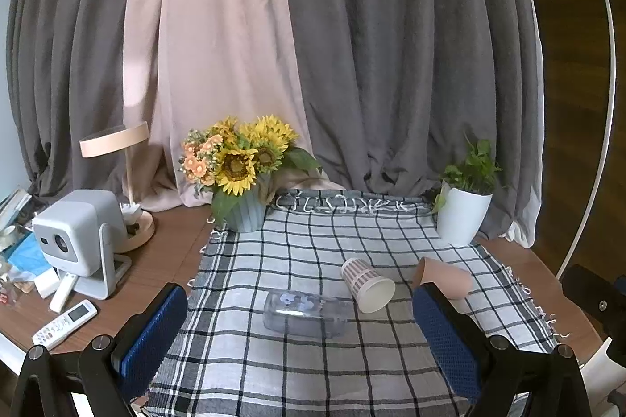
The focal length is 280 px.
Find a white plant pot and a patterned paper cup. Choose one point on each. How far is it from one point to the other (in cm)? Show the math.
White plant pot: at (462, 212), depth ≈ 57.7 cm
Patterned paper cup: at (371, 289), depth ≈ 42.4 cm
Difference across the image ≈ 30.3 cm
Depth difference = 57.7 − 42.4 = 15.3 cm
Total distance = √(difference across the image² + depth difference²) = √(30.3² + 15.3²) = 33.9 cm
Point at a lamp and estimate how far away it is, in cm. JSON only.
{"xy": [118, 138], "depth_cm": 46.9}
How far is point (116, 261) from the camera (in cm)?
52.3
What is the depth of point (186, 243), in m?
0.630
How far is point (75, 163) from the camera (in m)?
0.647
